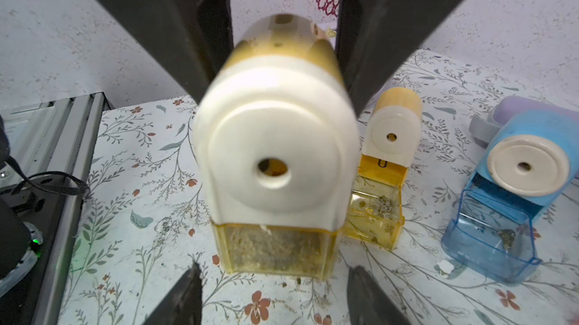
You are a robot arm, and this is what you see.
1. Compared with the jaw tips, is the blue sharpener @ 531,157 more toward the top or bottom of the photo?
top
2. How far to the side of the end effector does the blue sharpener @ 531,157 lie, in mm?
right 202
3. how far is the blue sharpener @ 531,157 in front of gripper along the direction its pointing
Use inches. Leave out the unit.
4.5
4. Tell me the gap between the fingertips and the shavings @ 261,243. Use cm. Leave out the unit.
1.7
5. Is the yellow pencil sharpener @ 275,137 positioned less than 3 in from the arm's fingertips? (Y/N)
Y
